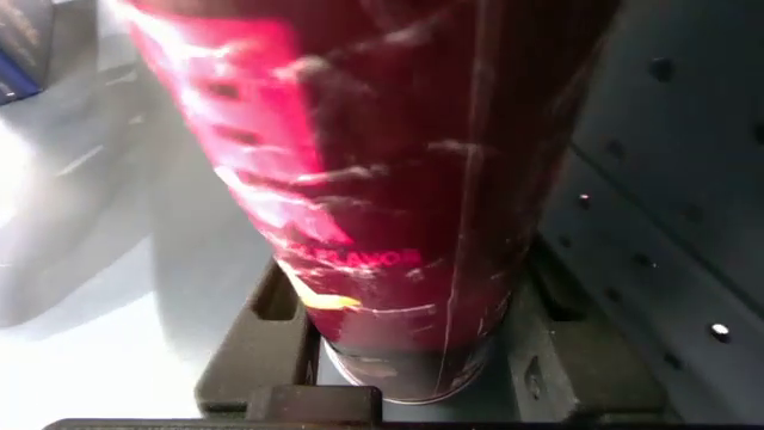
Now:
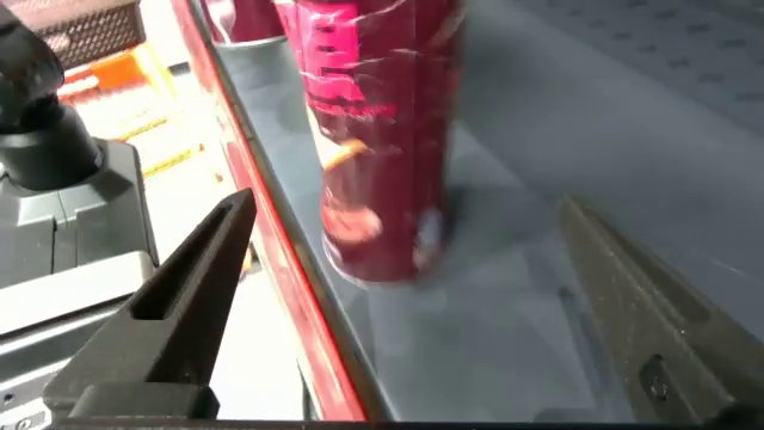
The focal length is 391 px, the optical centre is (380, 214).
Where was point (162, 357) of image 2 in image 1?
on the gripper
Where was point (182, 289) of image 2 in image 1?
on the gripper
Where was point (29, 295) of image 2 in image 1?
out of view
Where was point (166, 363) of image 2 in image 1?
on the gripper
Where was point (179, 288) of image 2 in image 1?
on the gripper
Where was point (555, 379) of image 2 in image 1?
out of view
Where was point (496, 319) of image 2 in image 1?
out of view
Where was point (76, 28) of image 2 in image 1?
out of view
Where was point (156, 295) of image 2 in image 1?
on the gripper
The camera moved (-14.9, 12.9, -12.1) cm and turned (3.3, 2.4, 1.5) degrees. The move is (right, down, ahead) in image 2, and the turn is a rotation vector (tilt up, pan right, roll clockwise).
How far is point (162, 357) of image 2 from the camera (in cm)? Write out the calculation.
In image 1: it moves with the camera, so can't triangulate
Estimated depth ≈ 6.9 cm
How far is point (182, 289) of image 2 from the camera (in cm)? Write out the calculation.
In image 1: it moves with the camera, so can't triangulate
Estimated depth ≈ 8.6 cm
